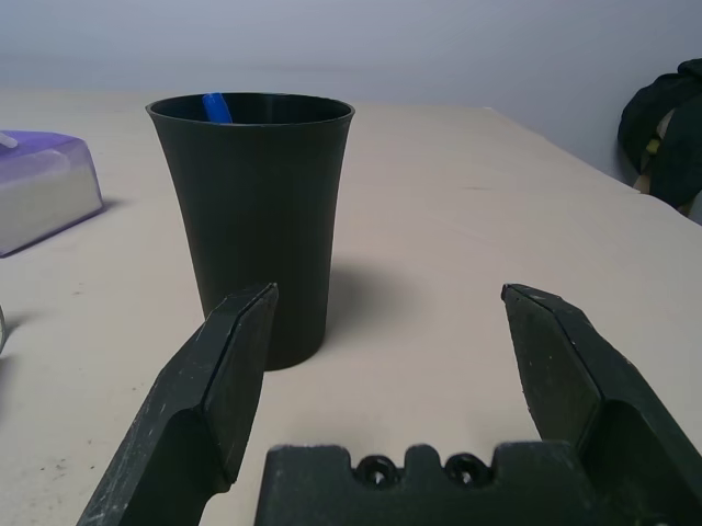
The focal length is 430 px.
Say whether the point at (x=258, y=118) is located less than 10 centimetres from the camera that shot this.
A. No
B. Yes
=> A
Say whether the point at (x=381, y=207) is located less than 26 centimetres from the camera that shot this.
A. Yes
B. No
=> B
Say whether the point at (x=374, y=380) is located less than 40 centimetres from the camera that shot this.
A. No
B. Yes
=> B
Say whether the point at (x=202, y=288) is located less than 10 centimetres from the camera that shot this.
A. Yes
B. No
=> B
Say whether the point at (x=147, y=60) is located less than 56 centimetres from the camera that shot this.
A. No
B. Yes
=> A
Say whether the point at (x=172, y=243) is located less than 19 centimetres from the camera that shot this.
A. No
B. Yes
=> A
